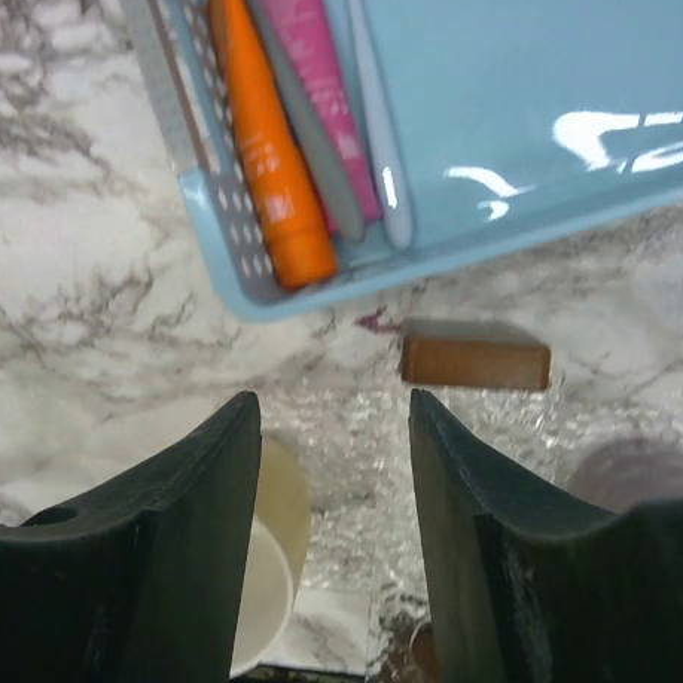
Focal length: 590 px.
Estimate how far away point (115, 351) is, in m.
0.325
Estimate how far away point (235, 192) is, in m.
0.257
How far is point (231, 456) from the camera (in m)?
0.114
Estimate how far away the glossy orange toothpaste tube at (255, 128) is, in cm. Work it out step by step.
Real size ≈ 2.5 cm
Endpoints: (233, 136), (286, 119)
Size in pixels = √((286 − 233)² + (136 − 119)²) = 56 px
Depth = focal length × real size / size in pixels = 590 × 2.5 / 56 = 26.3 cm
